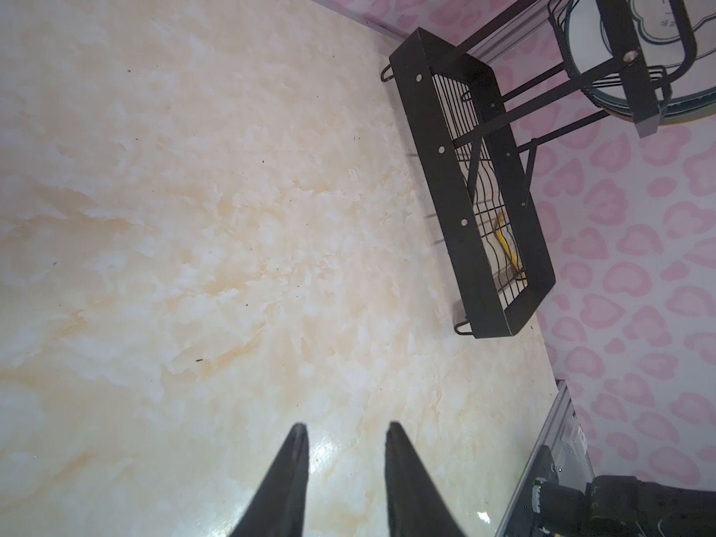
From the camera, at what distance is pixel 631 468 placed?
27.19 inches

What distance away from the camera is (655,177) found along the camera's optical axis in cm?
57.6

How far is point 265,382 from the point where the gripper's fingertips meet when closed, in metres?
0.17

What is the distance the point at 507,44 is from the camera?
0.66m

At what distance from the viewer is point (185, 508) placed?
0.19m

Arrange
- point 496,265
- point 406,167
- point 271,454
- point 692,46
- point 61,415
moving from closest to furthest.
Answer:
1. point 61,415
2. point 271,454
3. point 692,46
4. point 406,167
5. point 496,265

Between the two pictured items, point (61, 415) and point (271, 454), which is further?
point (271, 454)

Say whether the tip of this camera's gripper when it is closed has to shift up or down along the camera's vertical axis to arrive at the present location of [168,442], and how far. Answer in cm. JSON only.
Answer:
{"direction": "down", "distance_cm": 5.6}

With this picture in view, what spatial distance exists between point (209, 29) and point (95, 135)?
0.484ft

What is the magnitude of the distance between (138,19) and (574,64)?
1.373 ft

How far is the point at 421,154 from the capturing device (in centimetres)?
42.6

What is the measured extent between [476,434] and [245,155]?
452 mm

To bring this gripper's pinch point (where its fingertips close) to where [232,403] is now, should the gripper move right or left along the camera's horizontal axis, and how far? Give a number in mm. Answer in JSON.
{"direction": "left", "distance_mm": 90}

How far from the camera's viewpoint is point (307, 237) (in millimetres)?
300

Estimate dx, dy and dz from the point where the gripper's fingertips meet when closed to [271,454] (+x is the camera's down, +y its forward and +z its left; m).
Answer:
(0.087, 0.141, 0.064)

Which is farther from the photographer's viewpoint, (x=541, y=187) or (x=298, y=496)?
(x=541, y=187)

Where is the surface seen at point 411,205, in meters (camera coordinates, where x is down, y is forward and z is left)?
(-0.085, 0.436, -0.075)

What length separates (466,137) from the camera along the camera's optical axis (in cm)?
38.6

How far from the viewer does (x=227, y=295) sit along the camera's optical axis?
0.24m

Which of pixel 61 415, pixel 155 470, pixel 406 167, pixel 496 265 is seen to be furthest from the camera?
pixel 496 265

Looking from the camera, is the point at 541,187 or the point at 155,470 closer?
the point at 155,470

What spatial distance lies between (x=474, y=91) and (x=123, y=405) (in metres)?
0.70

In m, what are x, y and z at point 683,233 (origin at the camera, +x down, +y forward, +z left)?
(-0.059, 0.569, -0.586)

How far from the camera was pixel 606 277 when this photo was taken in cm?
65.2

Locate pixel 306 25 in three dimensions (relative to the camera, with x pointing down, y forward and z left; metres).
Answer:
(-0.273, 0.359, 0.063)

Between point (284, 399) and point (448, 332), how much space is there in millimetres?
268

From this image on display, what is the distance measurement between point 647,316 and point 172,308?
82.2cm
